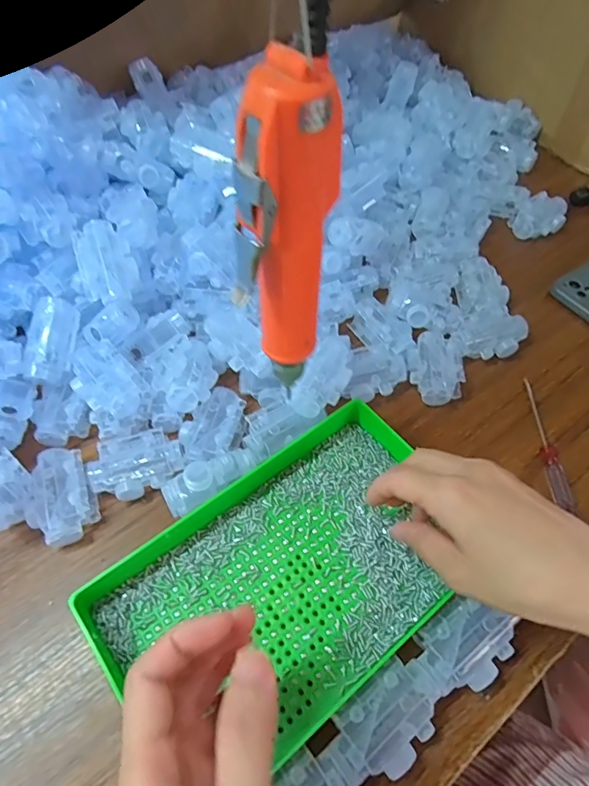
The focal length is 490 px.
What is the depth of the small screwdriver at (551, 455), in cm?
40.7
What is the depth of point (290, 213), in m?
0.227
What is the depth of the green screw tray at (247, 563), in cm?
32.7
